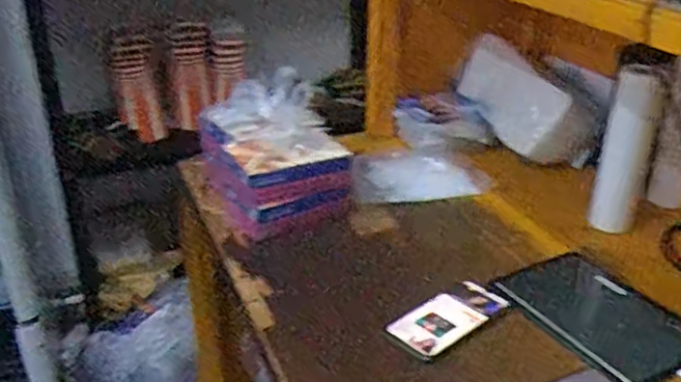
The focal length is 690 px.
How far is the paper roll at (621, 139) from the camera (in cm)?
102.9
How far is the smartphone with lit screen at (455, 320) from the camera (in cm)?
87.5
